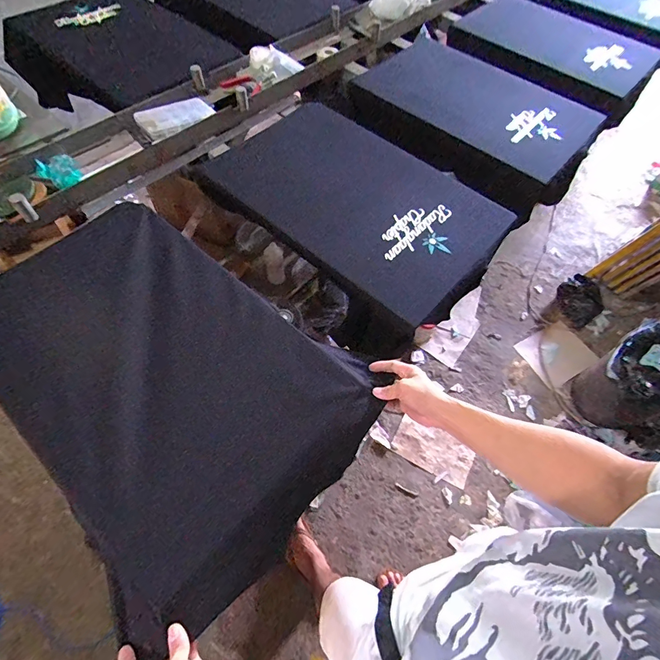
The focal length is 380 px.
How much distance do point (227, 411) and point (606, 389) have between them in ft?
5.224

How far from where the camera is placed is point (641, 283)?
217.4 centimetres

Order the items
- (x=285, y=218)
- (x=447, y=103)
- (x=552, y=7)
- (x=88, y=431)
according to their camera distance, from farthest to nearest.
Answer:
1. (x=552, y=7)
2. (x=447, y=103)
3. (x=285, y=218)
4. (x=88, y=431)

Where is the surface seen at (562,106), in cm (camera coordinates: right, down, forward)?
(66.8, -64.4, 109.3)

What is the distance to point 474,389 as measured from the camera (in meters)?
1.654

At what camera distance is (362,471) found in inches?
56.61

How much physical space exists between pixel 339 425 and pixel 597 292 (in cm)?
197.4

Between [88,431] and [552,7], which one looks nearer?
[88,431]

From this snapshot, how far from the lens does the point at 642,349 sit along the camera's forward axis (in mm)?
1303

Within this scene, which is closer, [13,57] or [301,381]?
[301,381]

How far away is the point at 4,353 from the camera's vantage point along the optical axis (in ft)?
2.011

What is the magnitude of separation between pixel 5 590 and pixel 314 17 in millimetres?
2085

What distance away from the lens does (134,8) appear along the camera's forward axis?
1.249 m

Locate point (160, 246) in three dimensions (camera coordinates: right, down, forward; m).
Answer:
(-0.339, -0.166, 0.757)

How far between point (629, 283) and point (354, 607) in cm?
232.6

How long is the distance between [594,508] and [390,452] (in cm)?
110.0

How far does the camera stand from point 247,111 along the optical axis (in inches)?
39.87

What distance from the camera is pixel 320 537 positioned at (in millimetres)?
1313

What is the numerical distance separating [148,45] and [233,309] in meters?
1.148

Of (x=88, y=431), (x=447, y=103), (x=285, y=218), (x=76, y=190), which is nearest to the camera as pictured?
(x=88, y=431)

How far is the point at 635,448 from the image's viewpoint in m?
1.553

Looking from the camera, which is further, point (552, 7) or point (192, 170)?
point (552, 7)

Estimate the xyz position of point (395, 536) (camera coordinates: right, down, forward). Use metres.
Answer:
(0.229, 0.727, 1.337)
